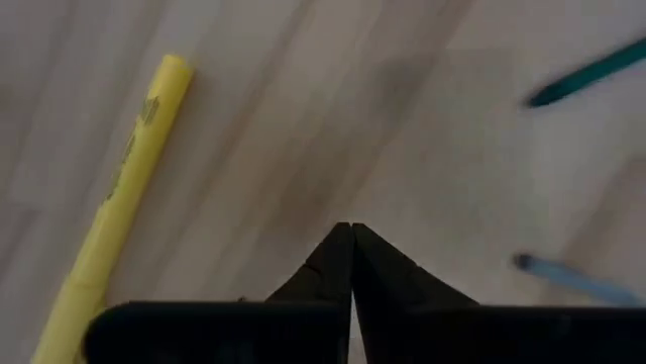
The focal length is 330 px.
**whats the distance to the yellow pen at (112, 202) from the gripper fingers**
Estimated at 76 mm.

